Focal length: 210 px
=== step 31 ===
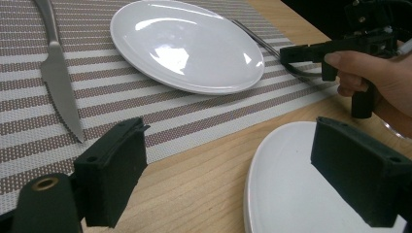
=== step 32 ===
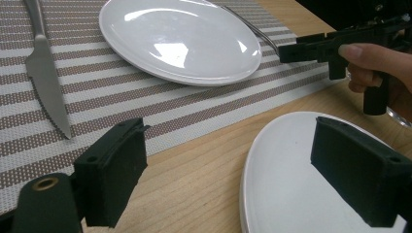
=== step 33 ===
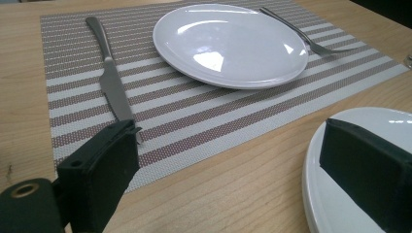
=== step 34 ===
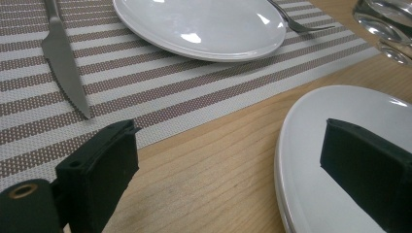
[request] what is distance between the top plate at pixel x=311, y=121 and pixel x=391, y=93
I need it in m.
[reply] ~0.160 metres.
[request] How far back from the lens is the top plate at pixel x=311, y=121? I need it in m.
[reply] ~0.169 metres.
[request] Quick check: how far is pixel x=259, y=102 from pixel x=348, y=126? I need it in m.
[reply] ~0.111 metres.
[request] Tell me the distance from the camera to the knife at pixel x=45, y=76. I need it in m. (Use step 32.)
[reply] ~0.178 metres.
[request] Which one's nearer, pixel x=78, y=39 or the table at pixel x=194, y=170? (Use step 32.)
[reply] The table at pixel x=194, y=170.
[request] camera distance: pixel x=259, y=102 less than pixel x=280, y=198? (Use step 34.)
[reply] No.
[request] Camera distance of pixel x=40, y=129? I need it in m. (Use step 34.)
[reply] ~0.137 metres.
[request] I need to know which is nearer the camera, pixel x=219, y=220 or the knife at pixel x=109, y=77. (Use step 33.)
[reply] Pixel x=219, y=220.
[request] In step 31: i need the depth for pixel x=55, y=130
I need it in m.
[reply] ~0.162 metres.
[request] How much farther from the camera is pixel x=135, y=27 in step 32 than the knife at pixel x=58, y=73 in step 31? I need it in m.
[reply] 0.065 metres.
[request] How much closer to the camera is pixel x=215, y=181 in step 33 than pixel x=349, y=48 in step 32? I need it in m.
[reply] 0.063 metres.
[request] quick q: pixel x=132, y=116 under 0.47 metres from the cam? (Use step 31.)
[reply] Yes.
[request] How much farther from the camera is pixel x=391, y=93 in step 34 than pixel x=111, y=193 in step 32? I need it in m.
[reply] 0.181 metres.
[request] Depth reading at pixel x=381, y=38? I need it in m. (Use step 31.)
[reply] ~0.226 metres.
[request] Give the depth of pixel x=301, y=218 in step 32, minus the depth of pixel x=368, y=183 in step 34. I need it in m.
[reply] 0.087 metres.
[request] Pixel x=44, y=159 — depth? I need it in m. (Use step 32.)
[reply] ~0.143 metres.
